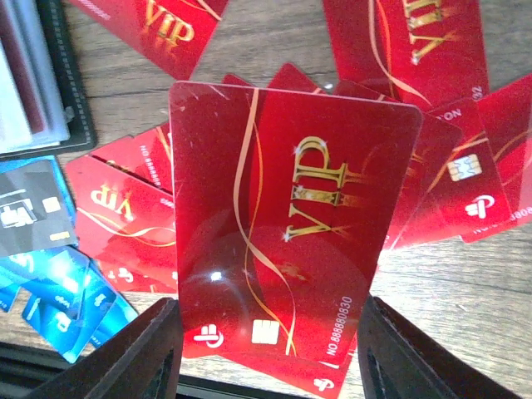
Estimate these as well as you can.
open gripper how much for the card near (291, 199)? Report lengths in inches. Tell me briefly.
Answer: Looks like 2 inches.
